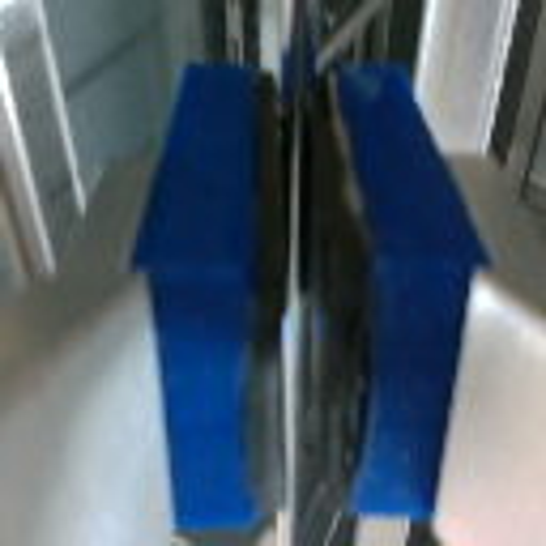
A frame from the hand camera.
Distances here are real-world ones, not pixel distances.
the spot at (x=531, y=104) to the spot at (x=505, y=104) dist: 1.4 cm
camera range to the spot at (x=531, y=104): 28.9 cm
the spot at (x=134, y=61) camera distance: 16.2 cm
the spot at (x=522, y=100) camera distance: 28.7 cm
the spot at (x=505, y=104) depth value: 28.8 cm
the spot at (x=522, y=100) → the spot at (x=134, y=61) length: 21.8 cm
